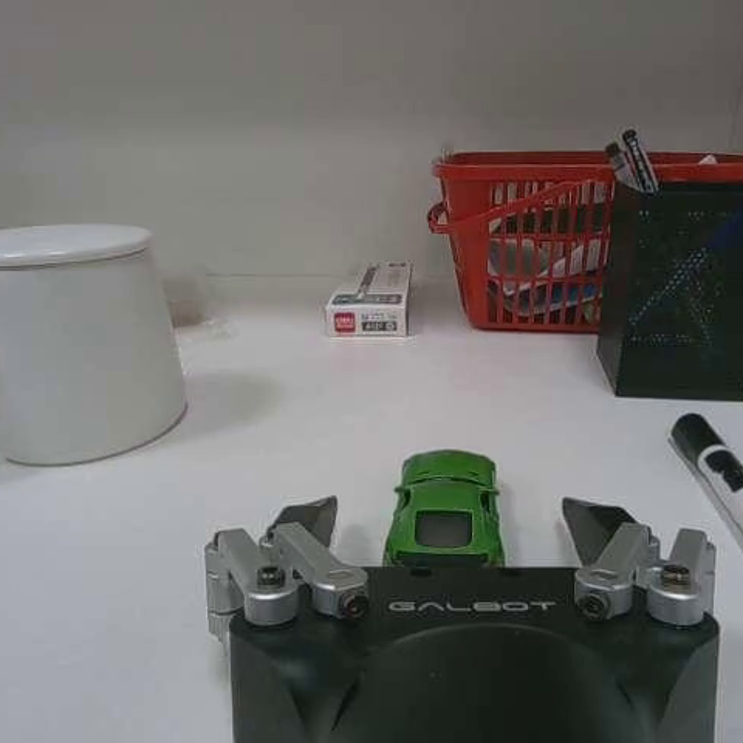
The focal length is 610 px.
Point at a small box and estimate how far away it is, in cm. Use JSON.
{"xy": [370, 299], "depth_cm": 44.2}
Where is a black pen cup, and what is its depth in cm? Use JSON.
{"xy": [691, 287], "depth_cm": 30.6}
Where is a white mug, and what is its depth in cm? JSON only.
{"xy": [68, 342], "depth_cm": 25.5}
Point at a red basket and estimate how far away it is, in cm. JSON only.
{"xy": [548, 231], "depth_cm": 39.5}
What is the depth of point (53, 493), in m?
0.252
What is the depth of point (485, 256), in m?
0.411
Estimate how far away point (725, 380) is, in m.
0.323
